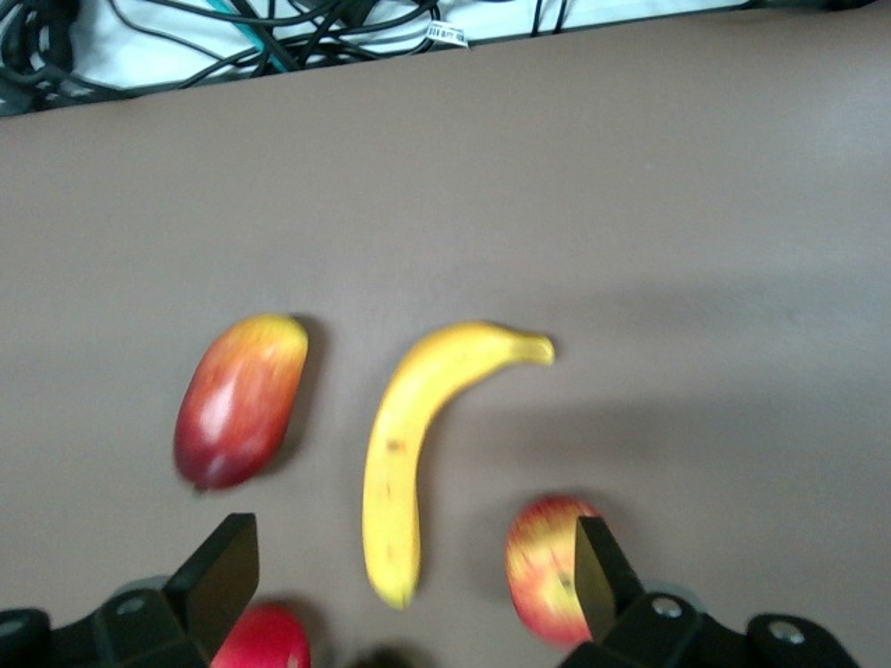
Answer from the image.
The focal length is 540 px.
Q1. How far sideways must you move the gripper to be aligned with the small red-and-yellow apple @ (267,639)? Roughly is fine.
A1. 0.10 metres to the left

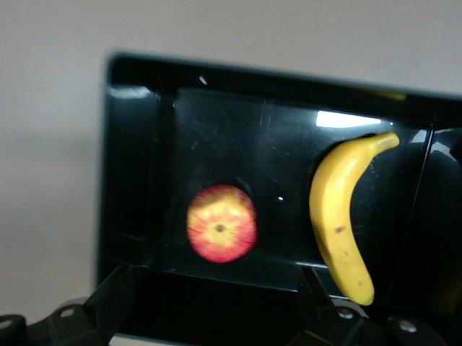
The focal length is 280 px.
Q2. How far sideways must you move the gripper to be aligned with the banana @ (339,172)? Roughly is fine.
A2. 0.11 metres to the right

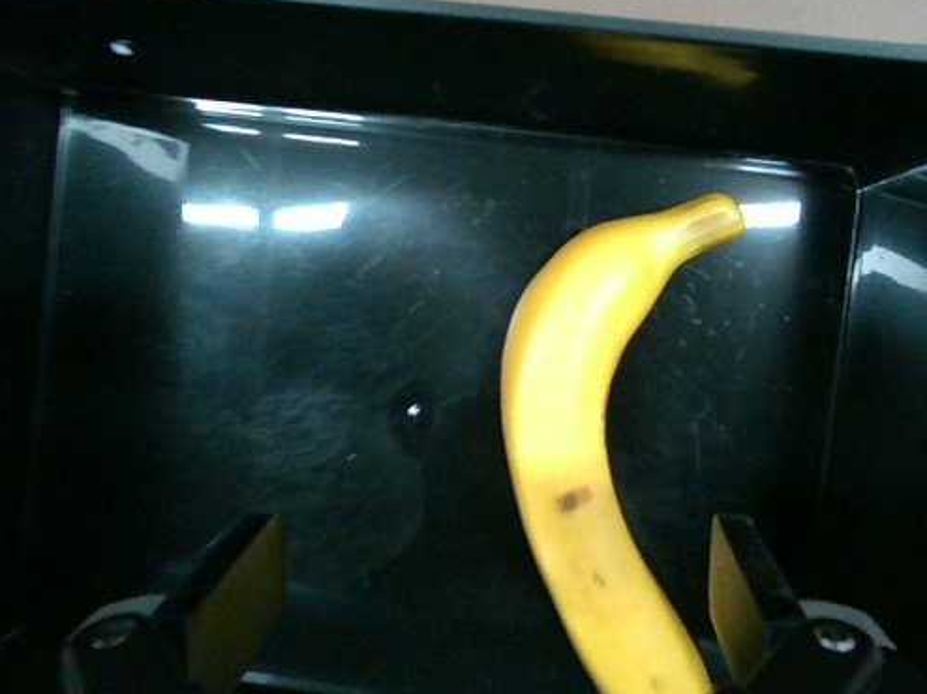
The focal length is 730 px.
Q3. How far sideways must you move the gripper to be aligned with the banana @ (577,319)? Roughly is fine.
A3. 0.02 metres to the right

